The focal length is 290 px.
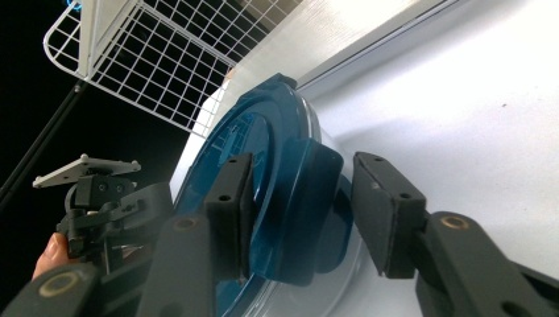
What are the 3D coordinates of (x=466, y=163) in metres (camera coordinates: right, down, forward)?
(0.081, 0.002, 0.123)

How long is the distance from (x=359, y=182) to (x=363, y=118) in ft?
0.36

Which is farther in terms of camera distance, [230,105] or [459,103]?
[230,105]

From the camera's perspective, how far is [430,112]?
15.0 centimetres

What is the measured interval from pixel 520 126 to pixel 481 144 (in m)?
0.01

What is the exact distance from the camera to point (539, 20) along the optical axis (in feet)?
0.41

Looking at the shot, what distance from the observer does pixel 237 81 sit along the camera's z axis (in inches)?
17.62

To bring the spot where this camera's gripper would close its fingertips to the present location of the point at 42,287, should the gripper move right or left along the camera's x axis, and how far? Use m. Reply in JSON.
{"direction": "left", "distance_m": 0.052}

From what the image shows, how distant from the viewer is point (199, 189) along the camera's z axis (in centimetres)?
21.4

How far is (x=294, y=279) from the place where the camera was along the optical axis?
0.277ft

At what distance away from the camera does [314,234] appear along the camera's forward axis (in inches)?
3.44

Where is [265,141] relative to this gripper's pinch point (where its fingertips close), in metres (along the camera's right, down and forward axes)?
(-0.014, -0.013, 0.007)

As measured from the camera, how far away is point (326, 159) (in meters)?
0.09

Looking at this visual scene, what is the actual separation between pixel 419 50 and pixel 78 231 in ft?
0.89

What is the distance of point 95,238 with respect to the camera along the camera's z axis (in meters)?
0.23

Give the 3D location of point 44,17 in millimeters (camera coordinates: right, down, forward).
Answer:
(-1019, -608, 1236)

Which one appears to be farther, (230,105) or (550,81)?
(230,105)

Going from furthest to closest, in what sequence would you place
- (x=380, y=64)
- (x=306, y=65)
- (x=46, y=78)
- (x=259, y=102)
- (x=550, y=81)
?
(x=46, y=78), (x=306, y=65), (x=380, y=64), (x=259, y=102), (x=550, y=81)

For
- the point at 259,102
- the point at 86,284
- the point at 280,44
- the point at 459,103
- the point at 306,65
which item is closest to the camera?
the point at 86,284

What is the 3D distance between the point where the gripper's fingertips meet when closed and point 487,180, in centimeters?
7.4

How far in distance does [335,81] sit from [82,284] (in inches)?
8.74

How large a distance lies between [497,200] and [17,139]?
1478 millimetres

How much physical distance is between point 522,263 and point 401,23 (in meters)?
0.16

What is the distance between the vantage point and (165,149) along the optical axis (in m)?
1.41

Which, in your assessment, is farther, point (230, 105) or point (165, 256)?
point (230, 105)

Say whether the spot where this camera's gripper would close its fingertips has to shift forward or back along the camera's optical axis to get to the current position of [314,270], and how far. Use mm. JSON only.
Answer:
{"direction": "back", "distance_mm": 21}

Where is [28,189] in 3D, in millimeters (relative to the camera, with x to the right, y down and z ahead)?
(-955, 120, 1083)
